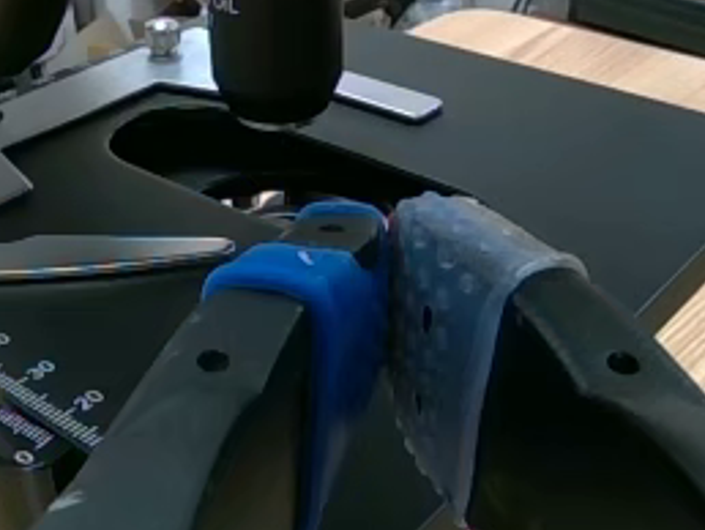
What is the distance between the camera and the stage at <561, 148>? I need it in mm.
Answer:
It's 196 mm away.
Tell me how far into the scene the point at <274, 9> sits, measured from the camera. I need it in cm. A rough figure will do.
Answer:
That's 16 cm.
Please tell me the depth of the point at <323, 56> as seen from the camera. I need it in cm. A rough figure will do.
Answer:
I'd say 17 cm.
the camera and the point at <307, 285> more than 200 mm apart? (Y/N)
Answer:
N
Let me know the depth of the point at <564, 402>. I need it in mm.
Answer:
I'd estimate 94 mm.
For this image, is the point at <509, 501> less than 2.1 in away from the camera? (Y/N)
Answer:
N
